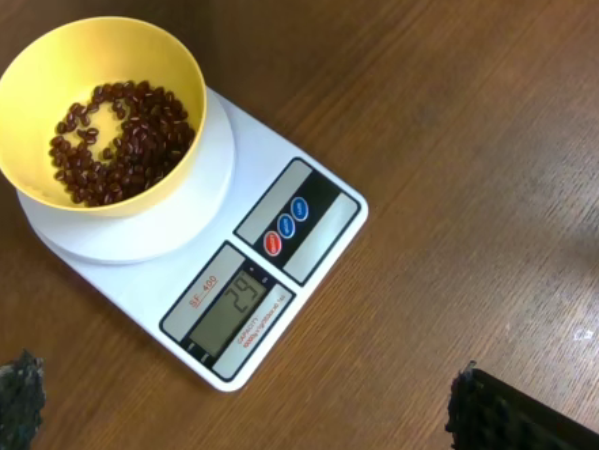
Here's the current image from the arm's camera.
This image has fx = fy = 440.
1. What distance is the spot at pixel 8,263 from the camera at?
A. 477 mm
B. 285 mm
B
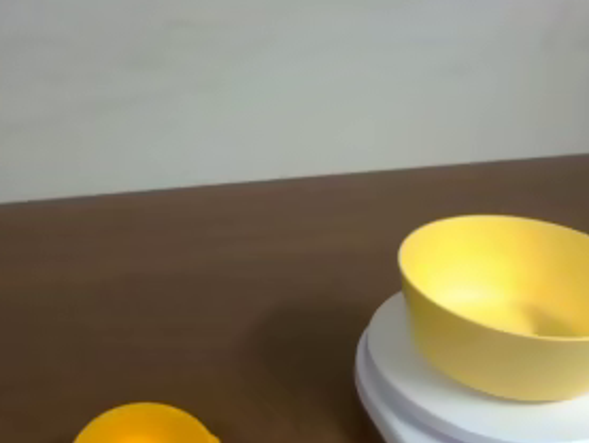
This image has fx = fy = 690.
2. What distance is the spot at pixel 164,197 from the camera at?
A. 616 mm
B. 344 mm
A
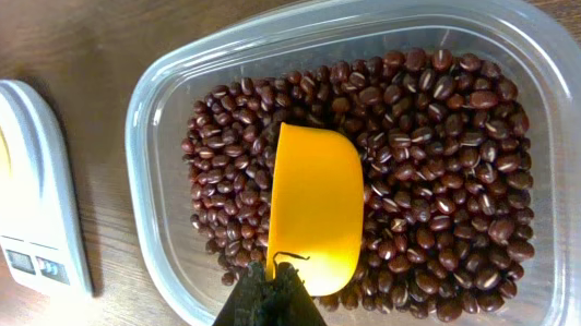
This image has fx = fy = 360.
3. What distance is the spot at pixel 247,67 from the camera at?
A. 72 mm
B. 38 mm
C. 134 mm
C
